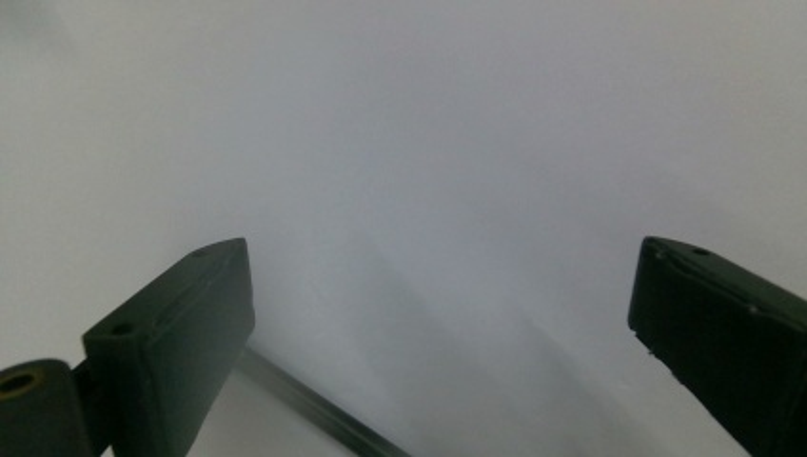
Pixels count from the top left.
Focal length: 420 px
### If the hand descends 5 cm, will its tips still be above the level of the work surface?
No

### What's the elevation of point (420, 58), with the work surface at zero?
Roughly 0.0 cm

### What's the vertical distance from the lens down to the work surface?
Roughly 13.0 cm

